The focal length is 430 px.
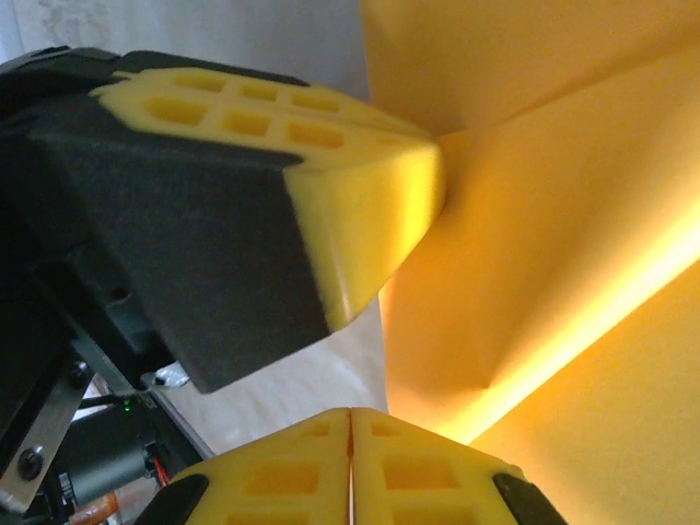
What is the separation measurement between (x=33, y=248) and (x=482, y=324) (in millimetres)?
89

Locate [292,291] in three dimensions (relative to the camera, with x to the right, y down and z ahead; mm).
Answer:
(-10, 4, 77)

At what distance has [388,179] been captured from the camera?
7.7 cm

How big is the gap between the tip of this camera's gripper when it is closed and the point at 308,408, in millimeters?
73

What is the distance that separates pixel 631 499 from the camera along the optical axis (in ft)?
0.262

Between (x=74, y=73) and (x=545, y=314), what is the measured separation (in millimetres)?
100

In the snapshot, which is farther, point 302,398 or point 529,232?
point 302,398

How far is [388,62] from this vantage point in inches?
3.91

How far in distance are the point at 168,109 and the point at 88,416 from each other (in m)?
0.339

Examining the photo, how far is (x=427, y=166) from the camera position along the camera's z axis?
85mm

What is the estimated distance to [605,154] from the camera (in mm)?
71

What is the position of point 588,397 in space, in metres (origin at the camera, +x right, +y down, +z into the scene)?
(0.046, 0.025, 0.082)

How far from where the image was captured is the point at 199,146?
6.4 cm

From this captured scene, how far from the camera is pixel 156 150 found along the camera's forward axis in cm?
6.1

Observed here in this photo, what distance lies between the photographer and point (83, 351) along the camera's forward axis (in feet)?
0.292

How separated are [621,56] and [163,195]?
0.073 metres

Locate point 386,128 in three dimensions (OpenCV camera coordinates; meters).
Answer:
(0.007, -0.028, 0.087)

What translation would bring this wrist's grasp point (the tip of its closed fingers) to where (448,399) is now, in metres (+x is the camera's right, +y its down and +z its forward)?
(0.024, -0.002, 0.014)

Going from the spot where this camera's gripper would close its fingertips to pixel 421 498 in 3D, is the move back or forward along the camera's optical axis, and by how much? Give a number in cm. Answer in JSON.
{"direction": "back", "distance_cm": 3.5}

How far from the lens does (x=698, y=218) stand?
63 millimetres

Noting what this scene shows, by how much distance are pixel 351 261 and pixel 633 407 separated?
57 millimetres

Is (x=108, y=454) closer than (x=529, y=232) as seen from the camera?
No

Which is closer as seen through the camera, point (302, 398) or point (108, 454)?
point (302, 398)

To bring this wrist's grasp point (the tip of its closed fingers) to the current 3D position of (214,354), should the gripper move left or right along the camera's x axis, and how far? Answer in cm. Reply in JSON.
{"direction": "left", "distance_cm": 2.7}

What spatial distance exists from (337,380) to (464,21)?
10.9 centimetres

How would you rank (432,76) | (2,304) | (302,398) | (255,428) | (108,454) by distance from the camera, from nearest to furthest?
(2,304)
(432,76)
(302,398)
(255,428)
(108,454)

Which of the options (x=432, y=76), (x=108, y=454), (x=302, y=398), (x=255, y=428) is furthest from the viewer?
(x=108, y=454)
